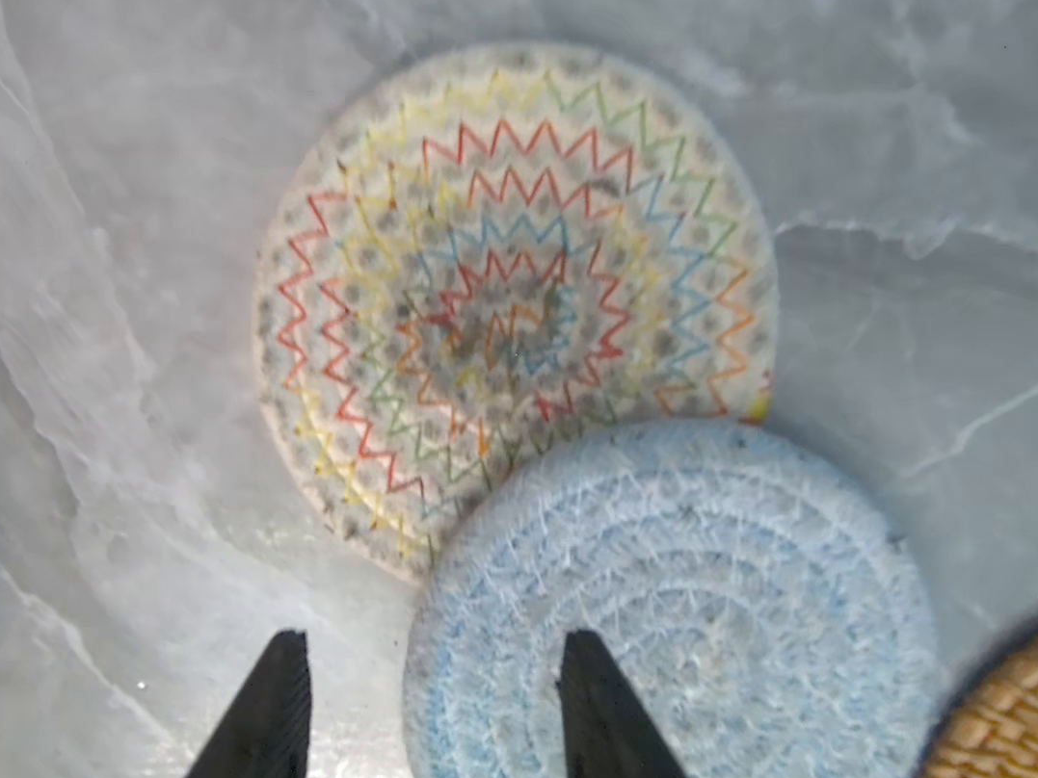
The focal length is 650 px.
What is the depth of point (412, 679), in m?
0.131
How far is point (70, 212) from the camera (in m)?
0.141
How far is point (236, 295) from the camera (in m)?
0.139
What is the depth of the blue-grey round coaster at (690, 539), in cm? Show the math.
Real size ≈ 10.3 cm
Edges: (409, 656), (935, 656)
Apparent size = 935 - 409 = 526 px
Distance = focal length × real size / apparent size = 650 × 10.3 / 526 = 12.7 cm
